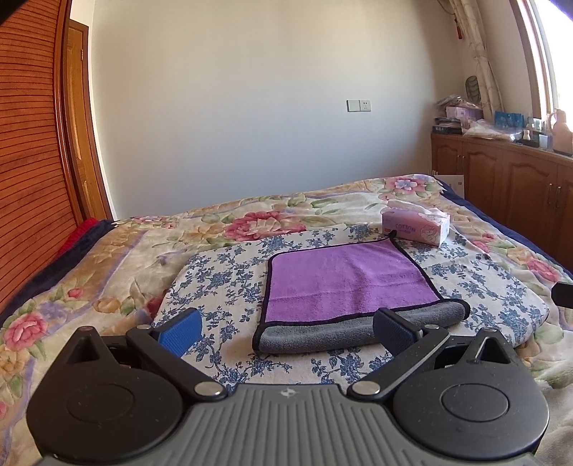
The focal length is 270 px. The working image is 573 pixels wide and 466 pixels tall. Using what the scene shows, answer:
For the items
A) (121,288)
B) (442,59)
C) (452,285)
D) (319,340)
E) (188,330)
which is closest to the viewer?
(188,330)

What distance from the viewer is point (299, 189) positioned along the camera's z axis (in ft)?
6.107

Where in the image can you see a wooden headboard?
[28,143]

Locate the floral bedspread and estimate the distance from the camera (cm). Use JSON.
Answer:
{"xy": [250, 218], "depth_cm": 95.0}

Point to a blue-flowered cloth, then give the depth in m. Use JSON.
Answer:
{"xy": [221, 280], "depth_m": 0.537}

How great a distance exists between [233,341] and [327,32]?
1973 millimetres

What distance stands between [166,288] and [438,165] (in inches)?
77.77

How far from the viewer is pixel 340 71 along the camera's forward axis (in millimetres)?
1531

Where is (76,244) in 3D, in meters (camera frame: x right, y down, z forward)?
(-0.740, -0.015, 0.707)

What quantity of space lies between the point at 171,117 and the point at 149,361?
194.1cm

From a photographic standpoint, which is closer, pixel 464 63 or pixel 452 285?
pixel 452 285

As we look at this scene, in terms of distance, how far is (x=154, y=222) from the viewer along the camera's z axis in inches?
39.16

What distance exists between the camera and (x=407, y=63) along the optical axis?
1491mm

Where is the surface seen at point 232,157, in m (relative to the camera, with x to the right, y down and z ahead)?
(-0.398, -0.627, 1.738)

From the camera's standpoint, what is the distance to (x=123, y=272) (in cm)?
62.1

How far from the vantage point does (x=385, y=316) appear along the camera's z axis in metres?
0.121

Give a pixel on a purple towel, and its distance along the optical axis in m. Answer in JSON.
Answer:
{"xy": [340, 280], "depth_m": 0.471}

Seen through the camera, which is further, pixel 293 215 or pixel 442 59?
pixel 442 59

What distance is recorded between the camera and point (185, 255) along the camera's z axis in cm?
70.5

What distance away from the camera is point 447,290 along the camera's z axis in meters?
0.399

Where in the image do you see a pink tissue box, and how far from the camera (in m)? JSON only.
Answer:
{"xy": [415, 221], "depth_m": 0.570}

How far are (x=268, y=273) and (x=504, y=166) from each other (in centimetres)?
141.7
